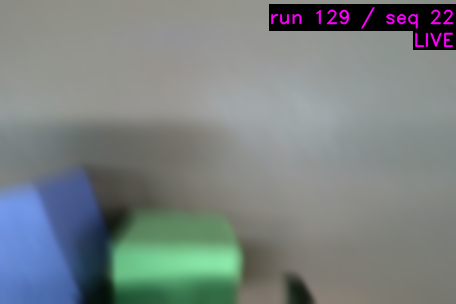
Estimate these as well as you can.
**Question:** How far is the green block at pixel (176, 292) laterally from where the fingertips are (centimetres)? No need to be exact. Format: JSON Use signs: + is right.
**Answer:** {"right_cm": -1}

